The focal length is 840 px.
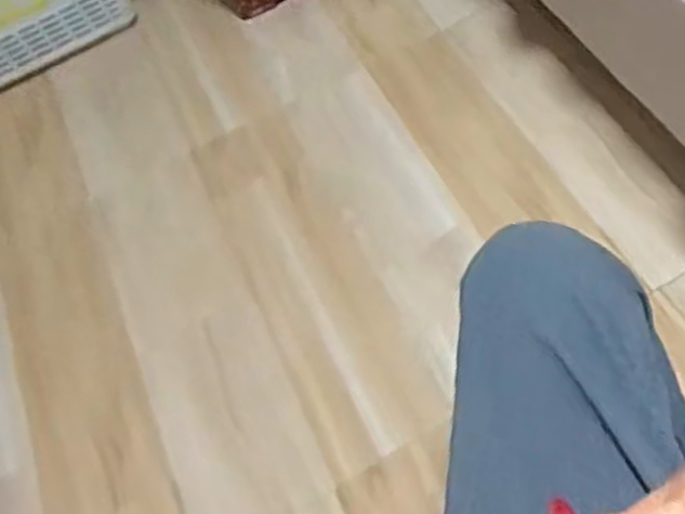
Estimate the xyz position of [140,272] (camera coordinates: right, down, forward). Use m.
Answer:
(-0.260, 0.013, 1.239)

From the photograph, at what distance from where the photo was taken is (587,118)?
115.5 centimetres

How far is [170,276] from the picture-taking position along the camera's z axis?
1215 mm

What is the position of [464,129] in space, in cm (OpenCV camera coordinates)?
(17.7, -18.5, 121.9)

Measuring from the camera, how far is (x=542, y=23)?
1.249 meters

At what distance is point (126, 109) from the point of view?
1401mm

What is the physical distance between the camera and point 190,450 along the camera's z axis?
110.0cm

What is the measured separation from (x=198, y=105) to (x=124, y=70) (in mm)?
153

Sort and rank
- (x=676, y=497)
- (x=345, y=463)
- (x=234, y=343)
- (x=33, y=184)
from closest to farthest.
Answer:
(x=676, y=497), (x=345, y=463), (x=234, y=343), (x=33, y=184)

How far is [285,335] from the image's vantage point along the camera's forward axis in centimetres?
113.2

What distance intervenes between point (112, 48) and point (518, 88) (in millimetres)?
688

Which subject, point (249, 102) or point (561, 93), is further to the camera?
point (249, 102)

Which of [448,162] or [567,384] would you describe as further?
[448,162]

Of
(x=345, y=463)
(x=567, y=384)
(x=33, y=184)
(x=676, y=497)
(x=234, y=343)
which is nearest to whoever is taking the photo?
(x=676, y=497)

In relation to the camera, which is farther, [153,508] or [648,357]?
[153,508]

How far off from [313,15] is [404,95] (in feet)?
0.837

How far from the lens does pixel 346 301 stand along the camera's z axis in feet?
3.702

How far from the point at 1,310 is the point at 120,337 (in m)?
0.175

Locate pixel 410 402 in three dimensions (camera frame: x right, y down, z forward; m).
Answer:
(0.086, 0.171, 1.054)

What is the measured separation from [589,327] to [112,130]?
39.29 inches

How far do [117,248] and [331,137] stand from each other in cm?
32.4

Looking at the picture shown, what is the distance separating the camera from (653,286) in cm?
104.4

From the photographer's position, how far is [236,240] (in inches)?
48.24
